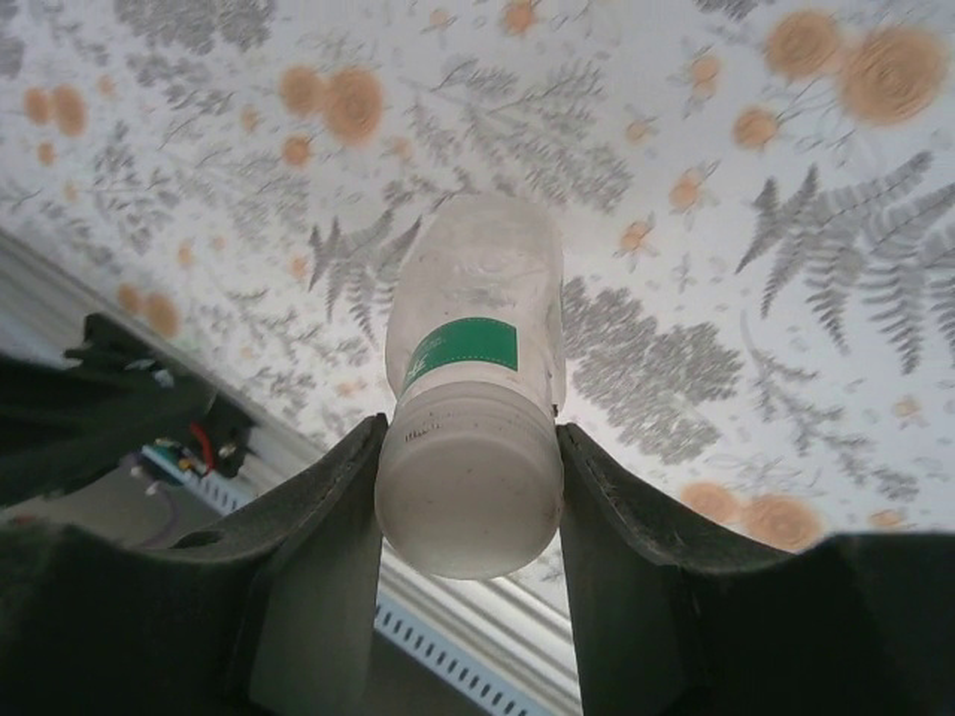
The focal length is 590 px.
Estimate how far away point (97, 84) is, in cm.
46.1
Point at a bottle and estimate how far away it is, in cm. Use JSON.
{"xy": [478, 299], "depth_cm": 16.7}
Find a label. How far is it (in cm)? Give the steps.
Pixel: (464, 345)
Opposite edges: (411, 359), (516, 339)
Size in pixels = √((516 − 411)² + (359 − 339)²) = 107 px
Physical size ≈ 2.8 cm
Distance from the camera = focal length × physical size / size in pixels = 590 × 2.8 / 107 = 15.4 cm
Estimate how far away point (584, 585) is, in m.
0.11
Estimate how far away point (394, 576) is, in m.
0.48
